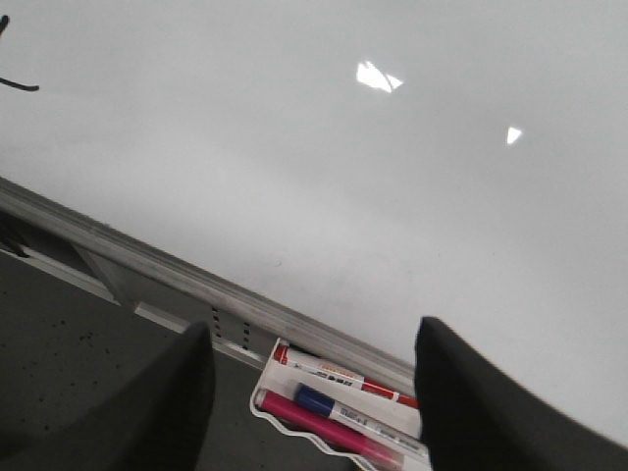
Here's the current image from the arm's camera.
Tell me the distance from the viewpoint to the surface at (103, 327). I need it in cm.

107.9

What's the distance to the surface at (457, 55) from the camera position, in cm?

22.2

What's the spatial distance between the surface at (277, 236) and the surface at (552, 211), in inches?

5.6

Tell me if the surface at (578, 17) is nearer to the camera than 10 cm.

no

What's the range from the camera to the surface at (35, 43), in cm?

25.7

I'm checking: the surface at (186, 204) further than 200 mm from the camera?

yes

